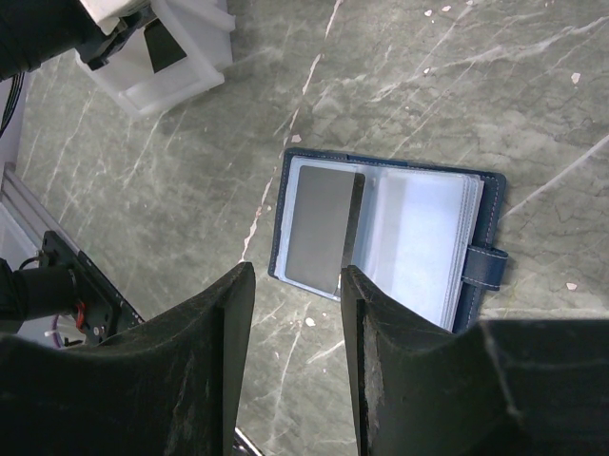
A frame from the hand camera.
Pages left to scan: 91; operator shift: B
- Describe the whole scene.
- A small booklet or wallet-like item lies on a grey, marble-patterned surface with pale veins, between two black gripper fingers that reach in from the bottom. At the upper left is a white object with a dark rectangular patch, next to black equipment. More black equipment is visible along the left edge.
- Tell which is farther away: the point near (322, 228) or the spot at pixel (269, 404).
- The spot at pixel (269, 404) is deeper.
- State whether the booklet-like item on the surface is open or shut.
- Open
- Can you measure the spot at pixel (560, 79) to the point near (322, 228)?
- Roughly 16.2 centimeters.
- is the spot at pixel (239, 323) behind the spot at pixel (288, 65) depth-wise
True or false?
- False.
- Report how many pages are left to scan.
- 91 pages
- Tell me the distance from the viewpoint to the spot at pixel (163, 47).
- Close to 35.1 centimeters.
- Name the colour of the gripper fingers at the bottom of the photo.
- The gripper fingers are black.
